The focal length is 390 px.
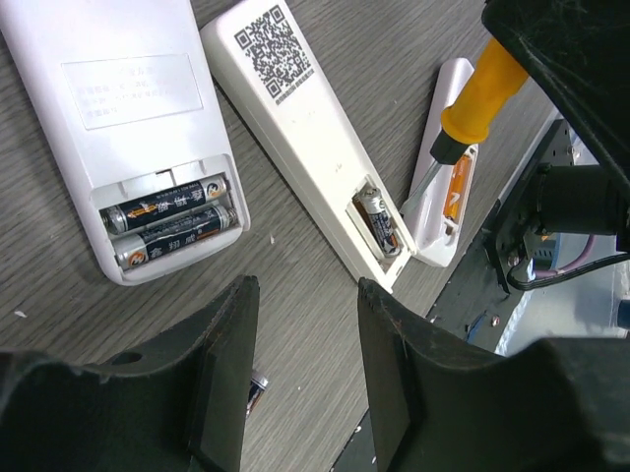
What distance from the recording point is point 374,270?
0.648 ft

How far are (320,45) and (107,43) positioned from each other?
4.08 inches

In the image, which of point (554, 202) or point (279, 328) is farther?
point (554, 202)

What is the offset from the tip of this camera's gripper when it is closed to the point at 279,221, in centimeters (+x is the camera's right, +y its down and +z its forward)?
(-1.4, -2.6, 2.8)

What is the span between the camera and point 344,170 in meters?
0.175

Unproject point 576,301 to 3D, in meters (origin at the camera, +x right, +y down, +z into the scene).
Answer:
(0.346, 0.084, 0.509)

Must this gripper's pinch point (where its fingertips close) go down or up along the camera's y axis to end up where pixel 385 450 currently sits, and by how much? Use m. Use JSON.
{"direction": "down", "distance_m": 0.033}

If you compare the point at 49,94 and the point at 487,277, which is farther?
the point at 487,277

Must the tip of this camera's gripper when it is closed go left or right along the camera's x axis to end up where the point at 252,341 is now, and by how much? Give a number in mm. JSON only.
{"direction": "left", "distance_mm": 18}

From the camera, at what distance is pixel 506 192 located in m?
0.342

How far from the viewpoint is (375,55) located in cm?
21.2

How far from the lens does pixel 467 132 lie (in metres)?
0.138

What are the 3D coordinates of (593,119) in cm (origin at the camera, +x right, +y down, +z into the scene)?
(8.0, -3.4, 11.0)

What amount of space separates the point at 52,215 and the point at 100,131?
0.104 feet

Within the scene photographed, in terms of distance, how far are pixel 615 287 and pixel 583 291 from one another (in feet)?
0.645

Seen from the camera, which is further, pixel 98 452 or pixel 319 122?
pixel 319 122

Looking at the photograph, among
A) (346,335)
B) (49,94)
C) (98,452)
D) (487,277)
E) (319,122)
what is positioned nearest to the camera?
(98,452)

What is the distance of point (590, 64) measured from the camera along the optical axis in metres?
0.102

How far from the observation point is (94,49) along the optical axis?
0.109 metres

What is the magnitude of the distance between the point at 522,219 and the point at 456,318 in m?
0.120

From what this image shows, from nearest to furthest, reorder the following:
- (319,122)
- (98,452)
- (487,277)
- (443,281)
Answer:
(98,452), (319,122), (443,281), (487,277)

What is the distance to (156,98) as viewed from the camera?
12.1cm

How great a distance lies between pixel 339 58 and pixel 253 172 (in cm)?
7.9

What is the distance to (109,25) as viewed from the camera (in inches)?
4.37

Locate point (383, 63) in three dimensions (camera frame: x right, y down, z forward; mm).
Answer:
(38, -99, 217)

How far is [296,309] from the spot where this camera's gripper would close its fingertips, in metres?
0.044

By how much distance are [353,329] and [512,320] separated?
221 millimetres
